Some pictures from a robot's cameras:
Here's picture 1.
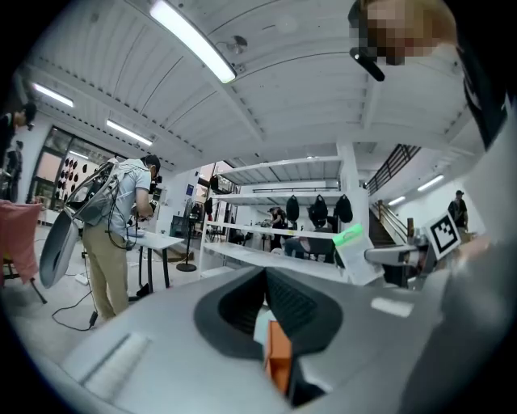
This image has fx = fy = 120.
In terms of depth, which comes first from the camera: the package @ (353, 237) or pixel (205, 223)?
package @ (353, 237)
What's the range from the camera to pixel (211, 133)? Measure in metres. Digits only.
2.37
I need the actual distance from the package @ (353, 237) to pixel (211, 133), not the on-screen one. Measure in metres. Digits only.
3.02
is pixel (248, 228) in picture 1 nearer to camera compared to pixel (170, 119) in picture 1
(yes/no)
yes
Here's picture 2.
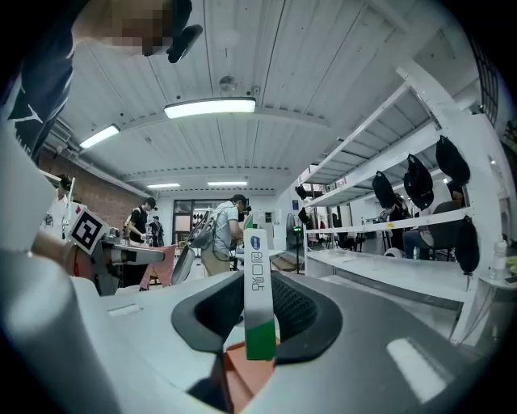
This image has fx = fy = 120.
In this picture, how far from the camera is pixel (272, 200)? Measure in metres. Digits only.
5.16
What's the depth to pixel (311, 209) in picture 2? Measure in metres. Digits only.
5.66
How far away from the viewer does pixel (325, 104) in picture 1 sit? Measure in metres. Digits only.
1.46
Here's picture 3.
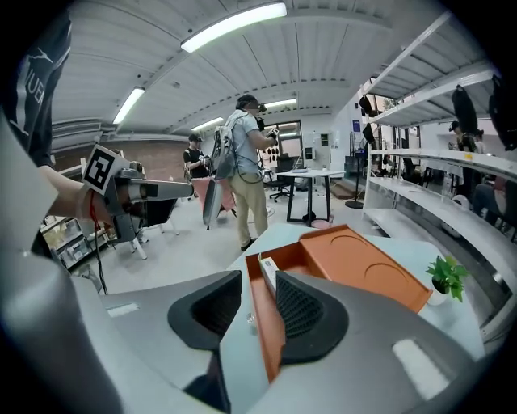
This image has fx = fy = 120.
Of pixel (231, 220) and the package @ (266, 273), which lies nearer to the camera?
package @ (266, 273)
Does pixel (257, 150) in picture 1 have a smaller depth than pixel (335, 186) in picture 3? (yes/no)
yes
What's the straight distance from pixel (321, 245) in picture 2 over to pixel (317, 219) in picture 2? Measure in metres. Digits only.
1.20
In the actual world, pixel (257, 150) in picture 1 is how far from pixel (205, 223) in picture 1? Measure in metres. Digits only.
1.83
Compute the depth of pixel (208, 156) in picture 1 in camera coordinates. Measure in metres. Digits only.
3.13
